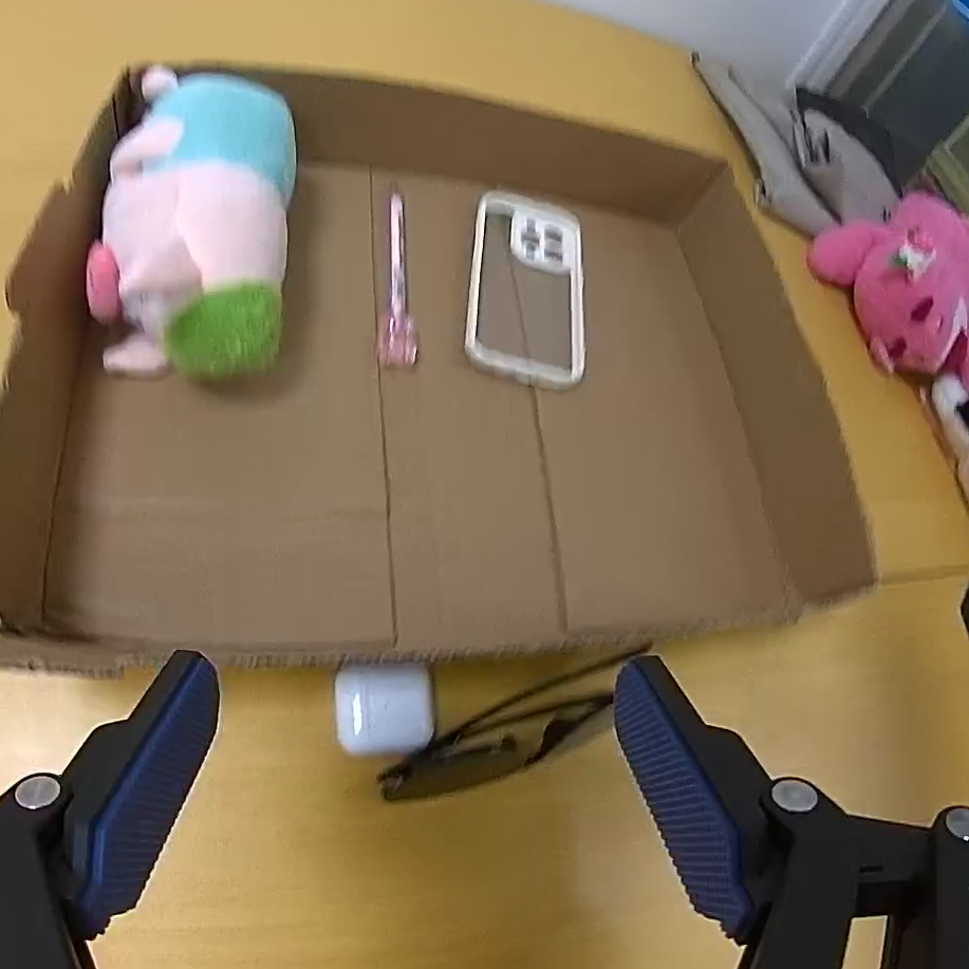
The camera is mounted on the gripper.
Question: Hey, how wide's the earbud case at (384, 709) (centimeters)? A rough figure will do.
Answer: 5 centimeters.

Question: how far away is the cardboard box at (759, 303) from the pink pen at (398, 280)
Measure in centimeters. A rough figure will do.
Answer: 25 centimeters.

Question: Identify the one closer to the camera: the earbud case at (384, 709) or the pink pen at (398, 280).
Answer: The earbud case.

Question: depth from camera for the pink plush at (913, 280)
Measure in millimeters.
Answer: 439 millimeters.

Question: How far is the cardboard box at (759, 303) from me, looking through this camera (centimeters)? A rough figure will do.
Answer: 40 centimeters.

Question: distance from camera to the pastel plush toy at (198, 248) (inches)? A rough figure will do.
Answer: 11 inches.

